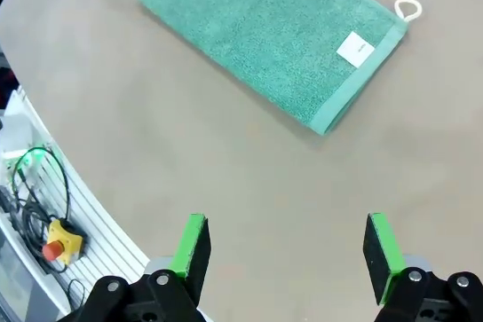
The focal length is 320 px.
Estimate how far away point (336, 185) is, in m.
0.366
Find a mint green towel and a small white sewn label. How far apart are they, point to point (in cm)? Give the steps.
Mint green towel: pixel (267, 13), depth: about 37.8 cm
Small white sewn label: pixel (354, 49), depth: about 35.7 cm
Gap across the image: about 11.4 cm
Depth gap = 37.8 - 35.7 = 2.1 cm
Distance = sqrt(gap across the image^2 + depth gap^2) = sqrt(11.4^2 + 2.1^2) = 11.6 cm
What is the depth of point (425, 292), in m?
0.086
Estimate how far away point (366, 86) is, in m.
0.356
